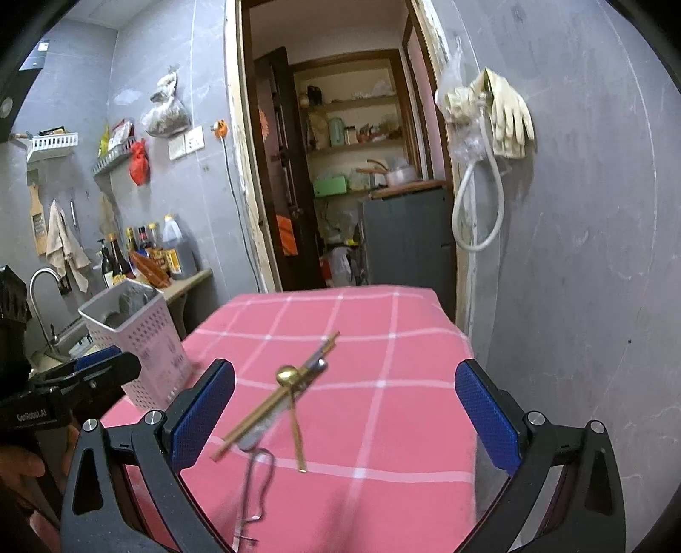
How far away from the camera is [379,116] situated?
1.810 metres

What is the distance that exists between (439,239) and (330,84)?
164.7cm

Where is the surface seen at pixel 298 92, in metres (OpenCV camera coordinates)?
(-0.367, -1.624, 1.722)

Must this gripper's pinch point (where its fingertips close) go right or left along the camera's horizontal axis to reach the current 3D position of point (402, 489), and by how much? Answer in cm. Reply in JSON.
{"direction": "right", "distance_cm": 4.7}

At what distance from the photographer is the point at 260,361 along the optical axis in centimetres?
36.8

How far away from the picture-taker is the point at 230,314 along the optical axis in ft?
1.676

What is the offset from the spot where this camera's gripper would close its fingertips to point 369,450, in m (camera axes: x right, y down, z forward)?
(0.023, 0.107, 0.068)

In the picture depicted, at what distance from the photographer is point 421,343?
330 millimetres

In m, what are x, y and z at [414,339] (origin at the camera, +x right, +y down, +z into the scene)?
(0.098, 0.071, 0.341)

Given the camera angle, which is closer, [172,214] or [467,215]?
[467,215]

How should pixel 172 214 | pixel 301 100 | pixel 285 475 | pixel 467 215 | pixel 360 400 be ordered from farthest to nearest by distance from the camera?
pixel 301 100 → pixel 172 214 → pixel 467 215 → pixel 360 400 → pixel 285 475

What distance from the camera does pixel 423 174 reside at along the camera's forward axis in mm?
1771

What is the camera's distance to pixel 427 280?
50.21 inches

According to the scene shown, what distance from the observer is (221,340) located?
432mm

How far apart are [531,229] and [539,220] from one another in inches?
1.97

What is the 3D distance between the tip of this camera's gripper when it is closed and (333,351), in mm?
237

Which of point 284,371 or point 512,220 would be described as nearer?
point 284,371

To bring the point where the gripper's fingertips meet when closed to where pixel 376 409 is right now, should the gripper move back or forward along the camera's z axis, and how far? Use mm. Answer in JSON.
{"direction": "forward", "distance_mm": 109}

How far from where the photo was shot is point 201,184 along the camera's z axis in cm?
80.6

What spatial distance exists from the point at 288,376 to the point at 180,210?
88.9 centimetres

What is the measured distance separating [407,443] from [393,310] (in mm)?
242

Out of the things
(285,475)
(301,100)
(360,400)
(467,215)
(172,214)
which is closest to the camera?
(285,475)

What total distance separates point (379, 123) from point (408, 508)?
2.283 meters

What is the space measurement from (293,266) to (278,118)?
1.005 metres

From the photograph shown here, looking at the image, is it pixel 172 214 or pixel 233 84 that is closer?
pixel 233 84

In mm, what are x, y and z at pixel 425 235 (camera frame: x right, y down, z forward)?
(397, -247, 1190)

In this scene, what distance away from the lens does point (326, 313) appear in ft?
1.475
